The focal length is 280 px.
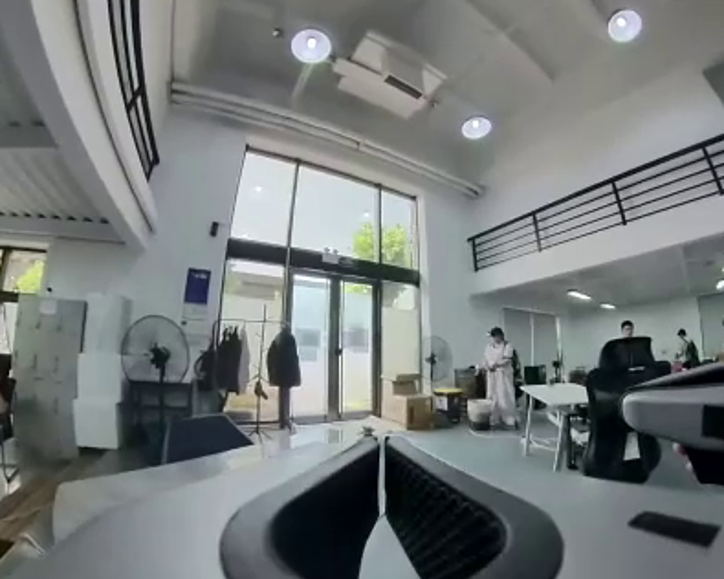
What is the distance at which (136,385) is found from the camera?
8.336 ft

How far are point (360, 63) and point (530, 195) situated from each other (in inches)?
146.05

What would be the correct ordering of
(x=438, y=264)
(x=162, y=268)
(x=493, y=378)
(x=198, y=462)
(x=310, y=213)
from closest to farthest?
(x=198, y=462), (x=162, y=268), (x=493, y=378), (x=310, y=213), (x=438, y=264)

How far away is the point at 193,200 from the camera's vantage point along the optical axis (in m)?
3.50

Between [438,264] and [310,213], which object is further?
[438,264]

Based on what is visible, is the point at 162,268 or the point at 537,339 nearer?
the point at 162,268

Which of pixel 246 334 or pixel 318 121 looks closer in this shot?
pixel 246 334

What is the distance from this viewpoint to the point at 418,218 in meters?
5.43

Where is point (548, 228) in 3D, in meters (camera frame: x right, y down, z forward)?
(3.221, -1.102, 4.172)

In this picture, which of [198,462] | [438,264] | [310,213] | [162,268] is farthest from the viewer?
[438,264]

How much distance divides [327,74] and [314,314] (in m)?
3.92

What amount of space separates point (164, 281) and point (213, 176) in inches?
66.09

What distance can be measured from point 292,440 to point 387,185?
199.88 inches

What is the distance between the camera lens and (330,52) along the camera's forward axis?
3.40 metres

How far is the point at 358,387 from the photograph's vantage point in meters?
4.29

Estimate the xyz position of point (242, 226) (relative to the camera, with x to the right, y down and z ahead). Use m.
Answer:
(-1.781, -0.954, 3.947)

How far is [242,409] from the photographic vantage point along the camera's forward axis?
3.34 metres

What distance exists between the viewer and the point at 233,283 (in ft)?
12.25

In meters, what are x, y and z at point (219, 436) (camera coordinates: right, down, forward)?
(-0.618, 0.623, 1.025)

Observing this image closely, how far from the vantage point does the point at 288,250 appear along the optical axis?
165.29 inches

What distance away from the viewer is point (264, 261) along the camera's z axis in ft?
13.11

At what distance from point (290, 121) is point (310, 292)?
2.77m

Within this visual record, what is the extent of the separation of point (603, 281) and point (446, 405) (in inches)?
148.70
